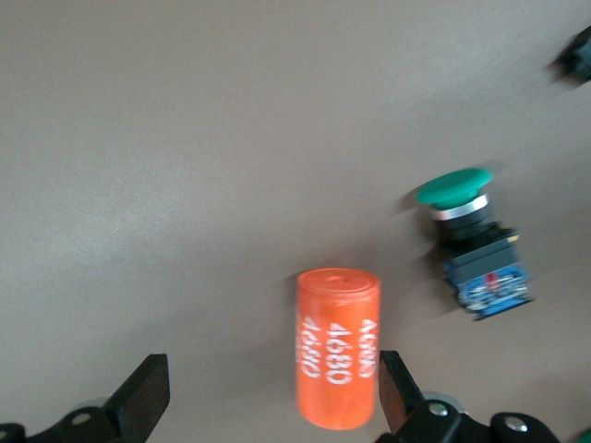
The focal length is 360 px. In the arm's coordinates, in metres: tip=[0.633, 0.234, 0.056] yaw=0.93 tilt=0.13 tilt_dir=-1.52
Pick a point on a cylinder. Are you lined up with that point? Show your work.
Cylinder: at (338, 361)
Going straight down, the gripper lands at: (293, 304)
Gap right in the image ≈ 0.029 m
Gap up in the image ≈ -0.015 m
Image right, in the arm's axes = (cos(yaw), sin(yaw)) = (cos(0.93), sin(0.93)) = (0.598, 0.802)
Image up, in the arm's axes = (-sin(yaw), cos(yaw)) = (-0.802, 0.598)
Move = gap right × image right + gap up × image up = 0.029 × (0.598, 0.802) + (-0.015) × (-0.802, 0.598) = (0.029, 0.014) m
Goal = tip + move = (0.633, 0.234) + (0.029, 0.014) = (0.662, 0.248) m
Length of the move = √(0.029² + 0.014²) = 0.032 m
Lined up (within 0.02 m)? 0.032 ≥ 0.02, so no
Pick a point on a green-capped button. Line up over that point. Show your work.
Green-capped button: at (470, 242)
Going straight down, the gripper lands at: (293, 304)
Gap right in the image ≈ 0.102 m
Gap up in the image ≈ 0.045 m
Image right, in the arm's axes = (cos(yaw), sin(yaw)) = (cos(0.93), sin(0.93)) = (0.598, 0.802)
Image up, in the arm's axes = (-sin(yaw), cos(yaw)) = (-0.802, 0.598)
Move = gap right × image right + gap up × image up = 0.102 × (0.598, 0.802) + 0.045 × (-0.802, 0.598) = (0.025, 0.109) m
Goal = tip + move = (0.633, 0.234) + (0.025, 0.109) = (0.658, 0.343) m
Length of the move = √(0.025² + 0.109²) = 0.112 m
Lined up before moving (within 0.02 m)? 0.112 ≥ 0.02, so no
